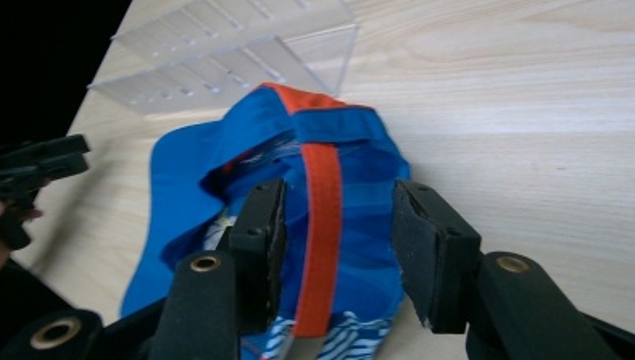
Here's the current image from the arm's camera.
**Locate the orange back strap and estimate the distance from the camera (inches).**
<319, 225>, 5.2 in

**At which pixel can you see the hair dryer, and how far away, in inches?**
This photo doesn't show any hair dryer.

